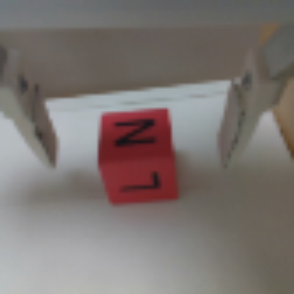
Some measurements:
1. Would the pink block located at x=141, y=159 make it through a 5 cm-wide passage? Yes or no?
Yes.
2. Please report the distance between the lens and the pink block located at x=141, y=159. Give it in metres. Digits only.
0.154
